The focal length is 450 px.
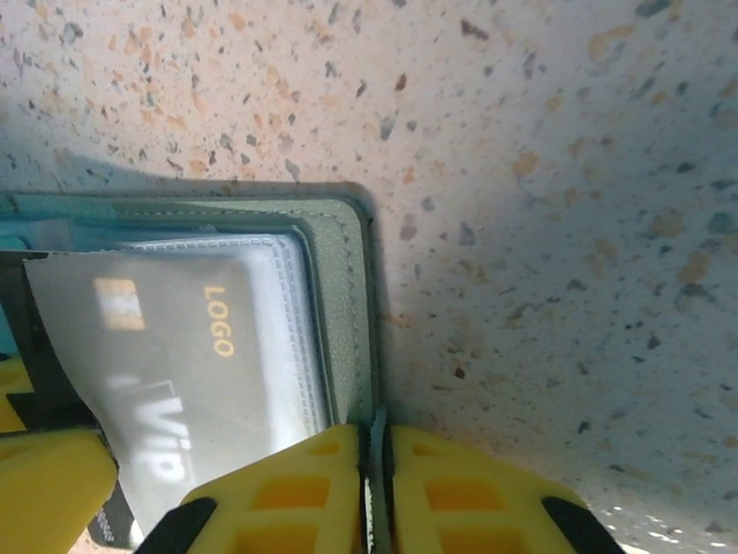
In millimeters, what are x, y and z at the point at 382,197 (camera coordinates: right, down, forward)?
(2, -14, 75)

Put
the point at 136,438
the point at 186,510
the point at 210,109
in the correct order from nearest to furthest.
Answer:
the point at 186,510 → the point at 210,109 → the point at 136,438

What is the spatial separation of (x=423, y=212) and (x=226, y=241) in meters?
0.037

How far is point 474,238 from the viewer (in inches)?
2.80

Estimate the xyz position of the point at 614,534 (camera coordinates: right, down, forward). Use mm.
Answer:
(44, 45, 80)

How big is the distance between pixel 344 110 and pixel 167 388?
7.0cm

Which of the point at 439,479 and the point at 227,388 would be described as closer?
the point at 439,479

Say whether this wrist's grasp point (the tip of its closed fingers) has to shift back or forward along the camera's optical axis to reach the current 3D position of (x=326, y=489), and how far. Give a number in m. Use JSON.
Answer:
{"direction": "back", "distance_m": 0.025}

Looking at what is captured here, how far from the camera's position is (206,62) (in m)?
0.080

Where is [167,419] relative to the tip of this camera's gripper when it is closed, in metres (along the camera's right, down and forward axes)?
(-0.048, -0.003, 0.010)

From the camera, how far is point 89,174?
104mm

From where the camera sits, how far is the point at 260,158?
82 mm

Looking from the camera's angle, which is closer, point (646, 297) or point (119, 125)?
point (646, 297)

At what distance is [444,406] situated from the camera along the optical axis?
0.281 ft

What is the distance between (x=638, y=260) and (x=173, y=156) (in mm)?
85

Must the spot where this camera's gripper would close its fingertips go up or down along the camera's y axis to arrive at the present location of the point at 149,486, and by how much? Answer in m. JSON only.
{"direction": "down", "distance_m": 0.018}

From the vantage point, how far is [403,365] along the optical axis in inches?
3.38

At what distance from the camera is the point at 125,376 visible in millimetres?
102

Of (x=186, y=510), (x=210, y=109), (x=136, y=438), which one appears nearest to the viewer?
(x=186, y=510)

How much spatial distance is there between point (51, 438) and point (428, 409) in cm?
7.8

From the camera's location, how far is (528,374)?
76 millimetres

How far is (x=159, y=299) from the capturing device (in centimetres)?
9.0

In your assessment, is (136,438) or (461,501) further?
(136,438)

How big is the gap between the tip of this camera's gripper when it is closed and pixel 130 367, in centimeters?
5.7

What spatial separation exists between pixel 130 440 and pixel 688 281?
12.0 cm

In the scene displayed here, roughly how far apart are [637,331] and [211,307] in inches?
2.86

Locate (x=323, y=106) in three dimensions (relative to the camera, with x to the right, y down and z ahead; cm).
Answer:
(-0.8, -2.9, 7.4)
